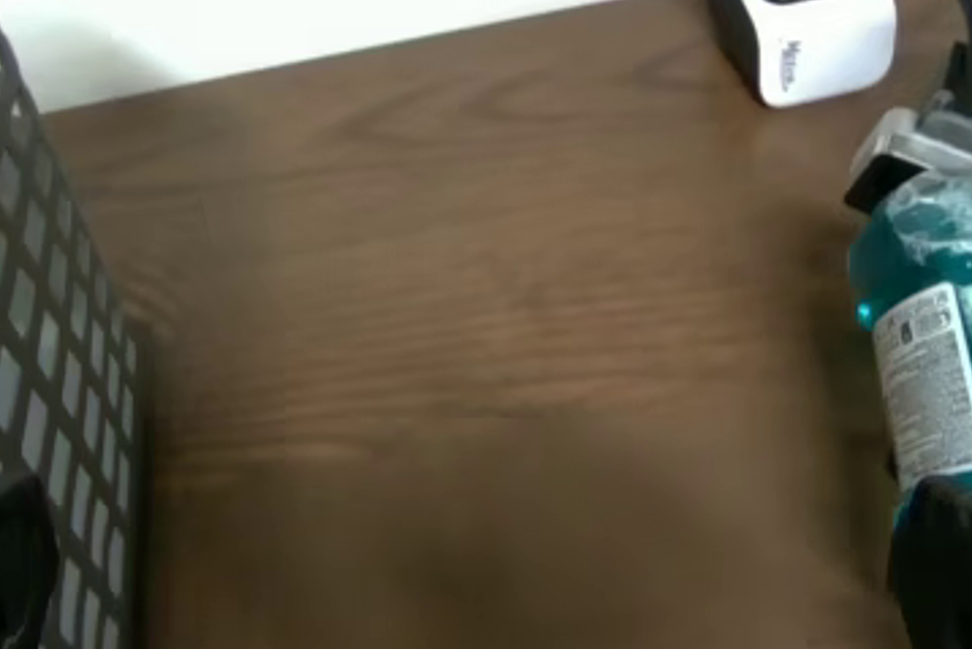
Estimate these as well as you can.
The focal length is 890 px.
Tell me the sideways offset of the bottle relative to the end effector. Right 6.0 inches.
Give the along-axis distance from the fingertip plane to the bottle. 7.0 inches.
